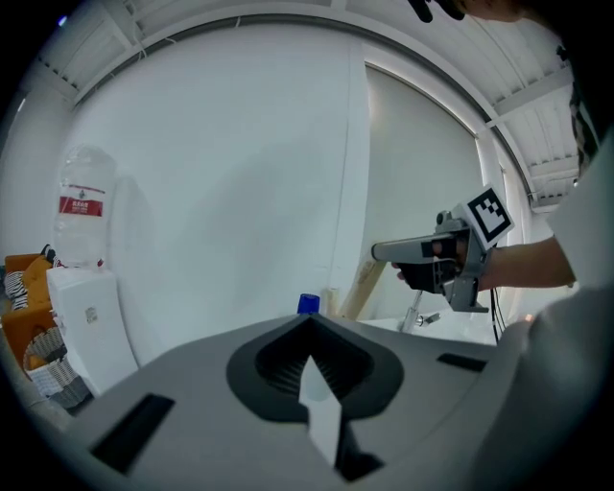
How far back from the lens is pixel 333,178 (centimetres)?
Answer: 45.1 cm
Would you say pixel 237,314 lies more than 27 cm from where the camera is? Write 1 for yes and 0 for no.
Answer: 1
What depth would a depth sensor at the camera report for pixel 177,185 (centimetres)?
Answer: 38.4 cm
What's the as-the-crow-flies distance from pixel 272,113 to pixel 218,317 (centimetres)?
Answer: 75.1 cm
Depth estimate for pixel 218,317, please. I need it in centimetres.
Answer: 41.4 cm
From this vantage point, how far off is pixel 228,274 (centimetres)?
Answer: 41.7 cm
Depth to pixel 245,124, please. I need it in centimetres.
Answer: 40.6 cm
